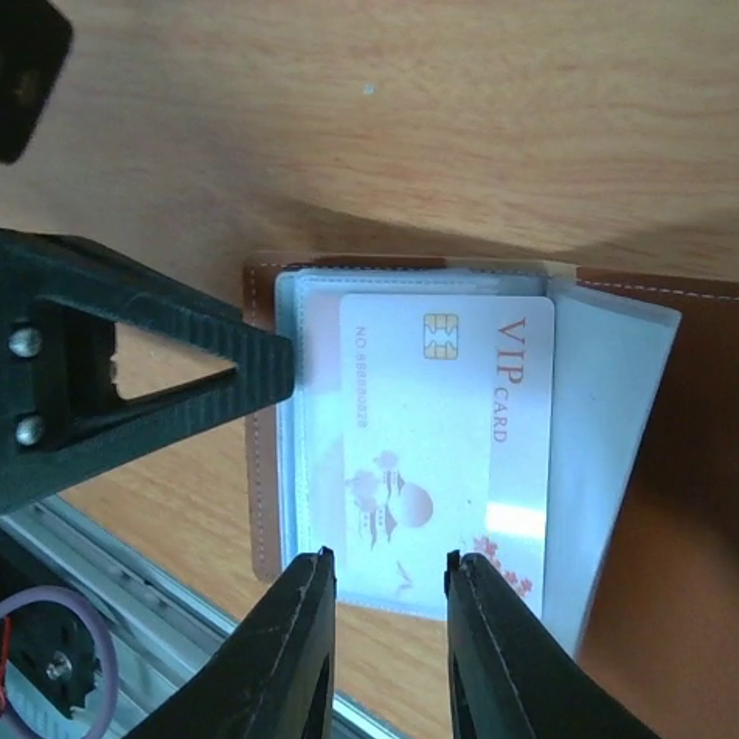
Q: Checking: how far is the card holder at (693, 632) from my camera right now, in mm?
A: Roughly 148 millimeters.
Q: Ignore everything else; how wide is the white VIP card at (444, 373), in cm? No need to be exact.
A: Roughly 5 centimeters.
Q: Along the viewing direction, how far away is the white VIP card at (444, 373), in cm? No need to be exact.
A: Roughly 15 centimeters.
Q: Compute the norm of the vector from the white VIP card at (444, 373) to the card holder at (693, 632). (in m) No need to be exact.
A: Roughly 0.09 meters.
